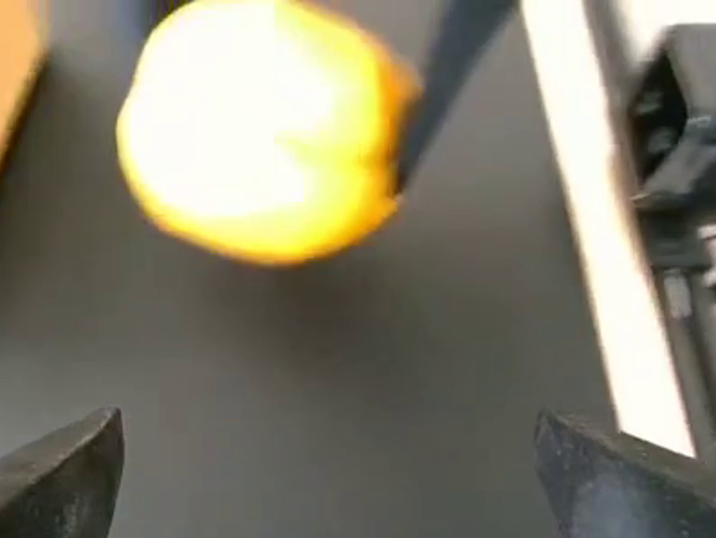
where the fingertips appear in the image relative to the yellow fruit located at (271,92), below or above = below
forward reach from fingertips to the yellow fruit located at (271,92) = 2.1 inches
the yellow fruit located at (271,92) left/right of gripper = left
